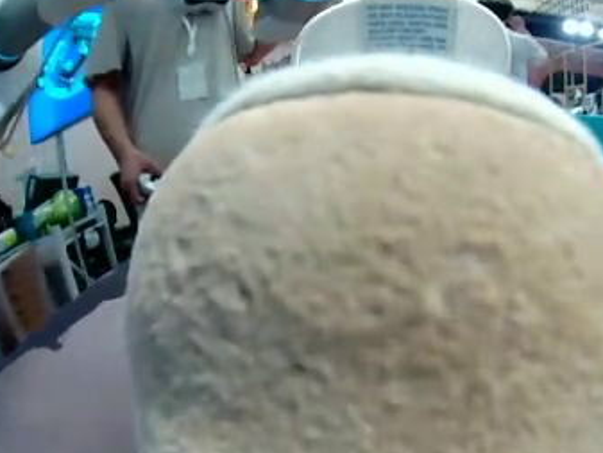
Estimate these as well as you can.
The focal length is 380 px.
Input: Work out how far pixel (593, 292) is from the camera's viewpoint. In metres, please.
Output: 0.035 metres
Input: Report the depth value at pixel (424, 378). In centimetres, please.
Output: 3.9 centimetres
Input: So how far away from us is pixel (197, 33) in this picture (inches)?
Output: 32.9 inches
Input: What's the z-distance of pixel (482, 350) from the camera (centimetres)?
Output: 3.7 centimetres
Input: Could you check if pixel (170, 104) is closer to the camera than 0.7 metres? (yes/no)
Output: no
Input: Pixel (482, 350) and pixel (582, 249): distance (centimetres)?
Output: 1.8 centimetres
